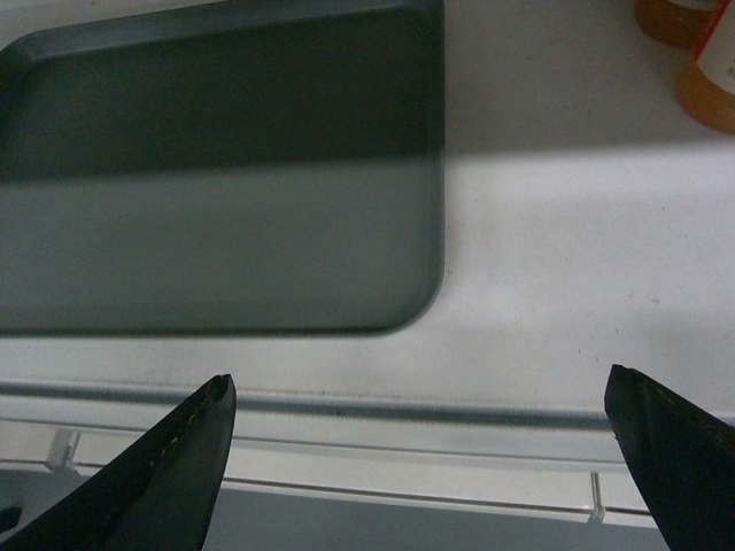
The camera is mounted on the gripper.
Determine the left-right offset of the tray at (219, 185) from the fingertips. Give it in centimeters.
left: 10.5 centimetres
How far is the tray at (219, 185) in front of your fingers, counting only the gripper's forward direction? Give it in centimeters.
18.4 centimetres
